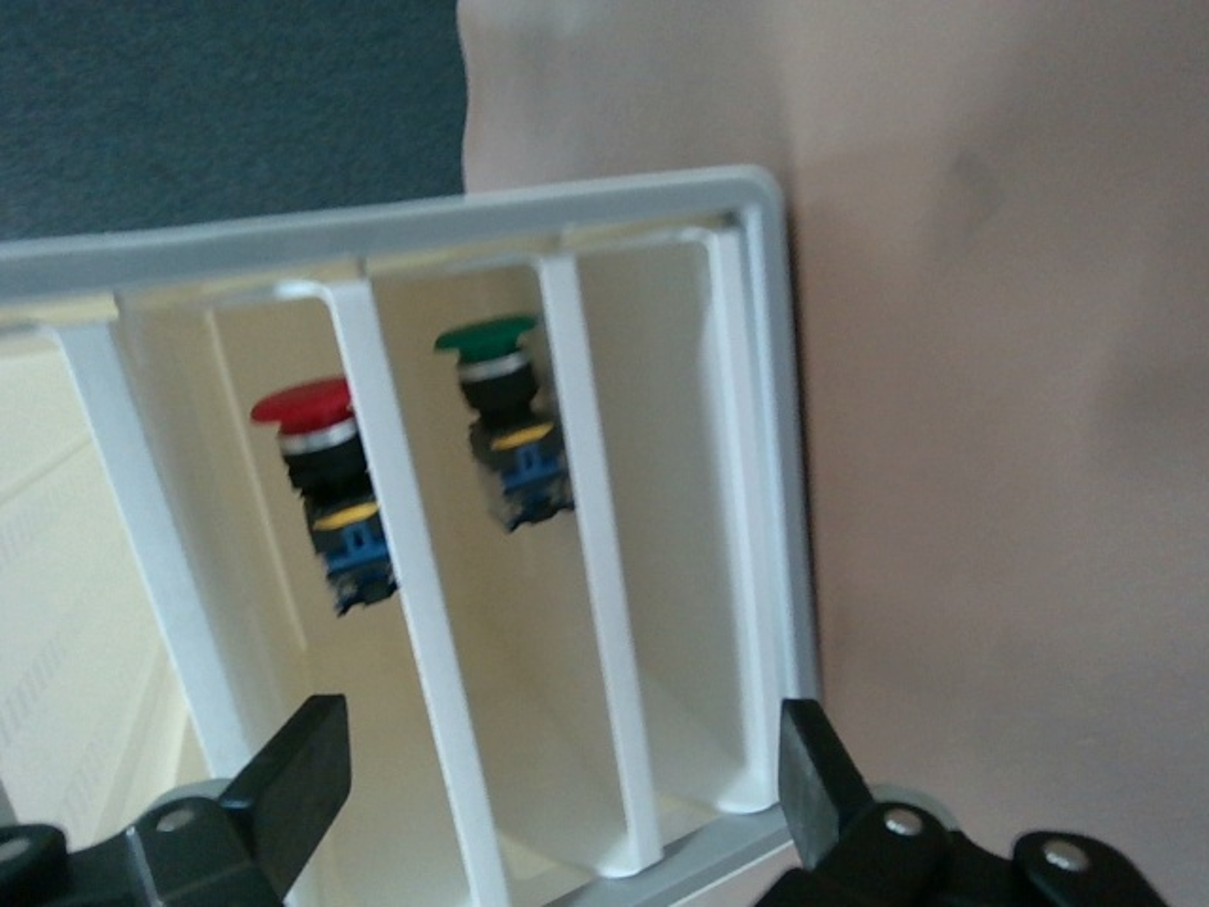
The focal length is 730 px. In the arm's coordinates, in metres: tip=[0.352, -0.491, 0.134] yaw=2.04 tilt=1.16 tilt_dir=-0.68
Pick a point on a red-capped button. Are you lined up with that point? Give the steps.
Red-capped button: at (327, 486)
Where the gripper would land, going straight down: (999, 566)
Gap right in the picture ≈ -0.130 m
Gap up in the picture ≈ 0.010 m
Picture right, in the arm's axes = (cos(yaw), sin(yaw)) = (cos(2.04), sin(2.04)) = (-0.452, 0.892)
Picture up, in the arm's axes = (-sin(yaw), cos(yaw)) = (-0.892, -0.452)
Move = gap right × picture right + gap up × picture up = -0.130 × (-0.452, 0.892) + 0.010 × (-0.892, -0.452) = (0.050, -0.120) m
New position = tip + move = (0.352, -0.491) + (0.050, -0.120) = (0.402, -0.611) m
Distance to move = √(0.050² + (-0.120)²) = 0.130 m
Lined up (within 0.02 m)? 0.130 ≥ 0.02, so no
